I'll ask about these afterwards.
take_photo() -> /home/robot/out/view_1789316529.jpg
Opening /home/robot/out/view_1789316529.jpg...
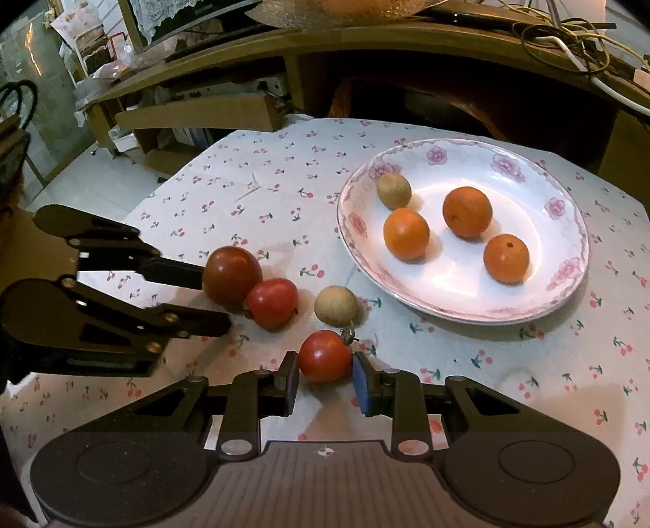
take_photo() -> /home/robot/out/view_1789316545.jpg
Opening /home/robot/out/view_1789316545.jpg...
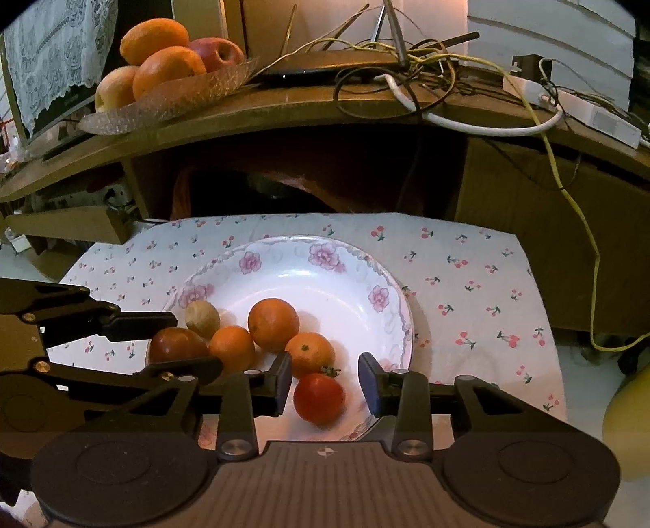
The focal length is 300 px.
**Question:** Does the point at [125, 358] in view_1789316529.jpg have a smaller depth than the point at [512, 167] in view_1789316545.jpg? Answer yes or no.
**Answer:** yes

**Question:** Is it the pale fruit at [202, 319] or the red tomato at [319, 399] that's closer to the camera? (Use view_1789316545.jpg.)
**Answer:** red tomato

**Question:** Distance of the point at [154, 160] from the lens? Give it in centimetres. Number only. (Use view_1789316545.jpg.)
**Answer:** 33.3

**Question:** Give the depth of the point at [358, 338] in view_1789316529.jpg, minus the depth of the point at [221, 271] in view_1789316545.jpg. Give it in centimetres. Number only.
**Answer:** -6.1

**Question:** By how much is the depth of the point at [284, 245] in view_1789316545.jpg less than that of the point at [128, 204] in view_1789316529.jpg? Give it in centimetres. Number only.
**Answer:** 62.8

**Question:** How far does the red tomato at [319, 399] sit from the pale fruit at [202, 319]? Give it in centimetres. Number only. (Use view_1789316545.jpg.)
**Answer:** 10.3

